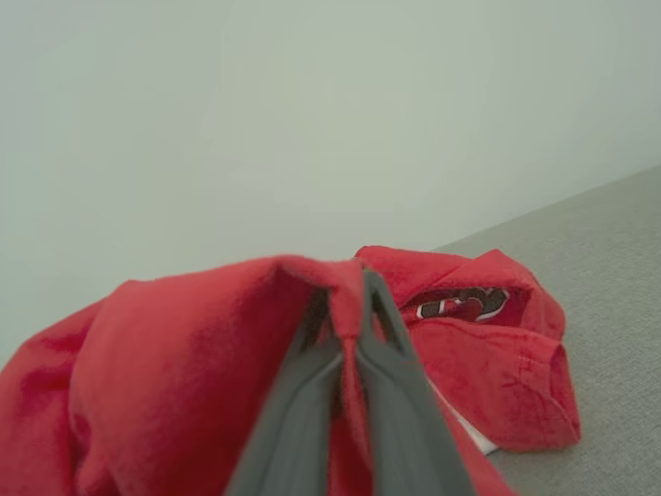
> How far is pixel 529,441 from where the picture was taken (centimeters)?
About 26.9 centimeters
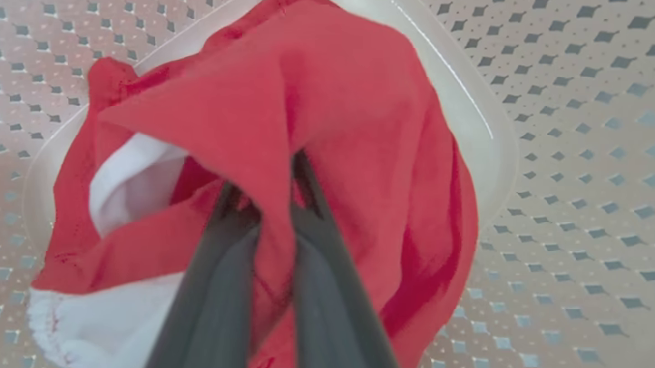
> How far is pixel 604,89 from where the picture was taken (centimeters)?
About 18.9 centimeters
